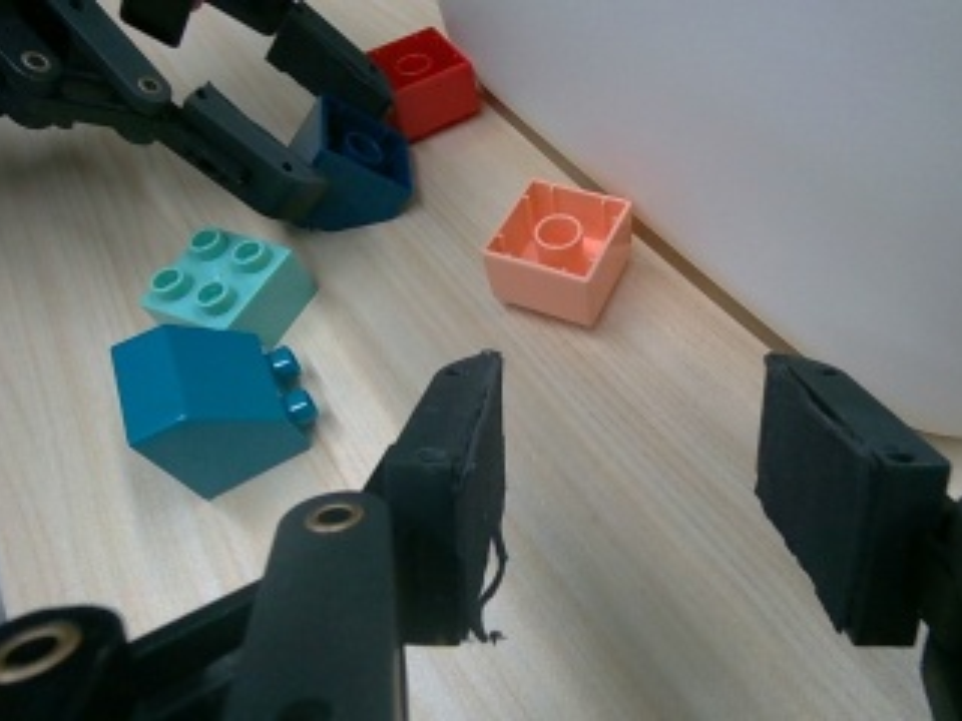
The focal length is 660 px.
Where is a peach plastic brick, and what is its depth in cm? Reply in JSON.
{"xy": [557, 253], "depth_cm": 17.4}
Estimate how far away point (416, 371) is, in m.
0.18
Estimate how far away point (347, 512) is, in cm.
6.9
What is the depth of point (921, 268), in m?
0.12
